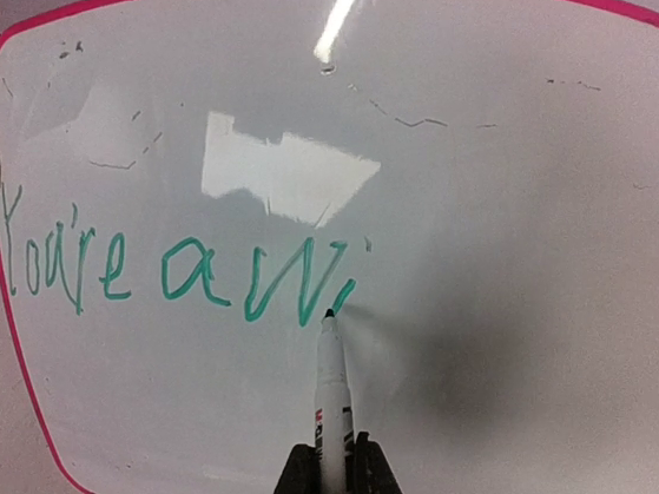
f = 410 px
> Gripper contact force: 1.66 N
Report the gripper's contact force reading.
The gripper's contact force is 1.66 N.
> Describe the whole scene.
A gripper is holding a marker against a white surface with a pink border. Handwriting reading "You're a" followed by an unfinished word is on the surface. There are also bright reflections and some stray dark marks.
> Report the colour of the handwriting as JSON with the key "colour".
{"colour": "green"}
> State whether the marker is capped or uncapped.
Uncapped
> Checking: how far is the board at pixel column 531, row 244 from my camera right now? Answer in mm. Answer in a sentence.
I'd say 123 mm.
